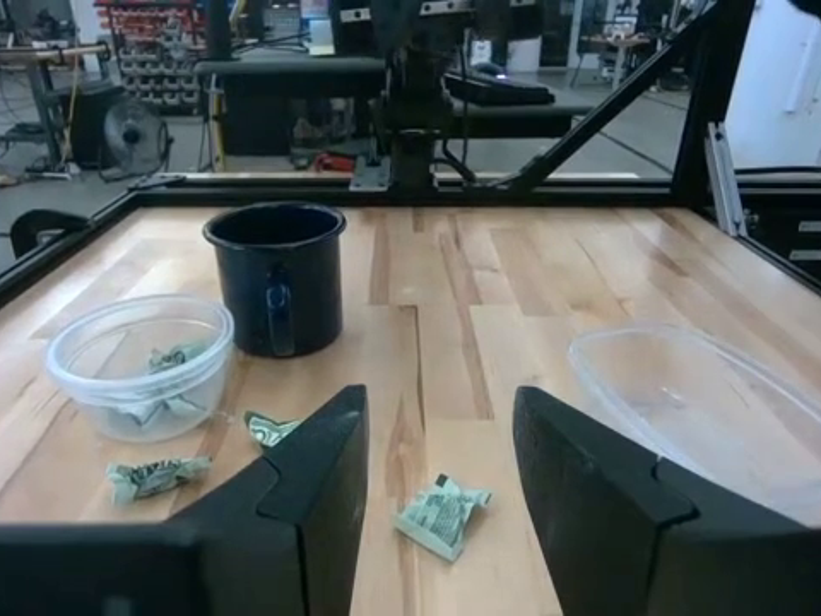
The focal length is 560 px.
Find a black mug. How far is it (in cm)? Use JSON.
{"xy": [276, 272], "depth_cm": 38.6}
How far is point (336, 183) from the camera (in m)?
0.751
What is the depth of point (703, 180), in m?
0.714
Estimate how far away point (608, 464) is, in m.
0.073
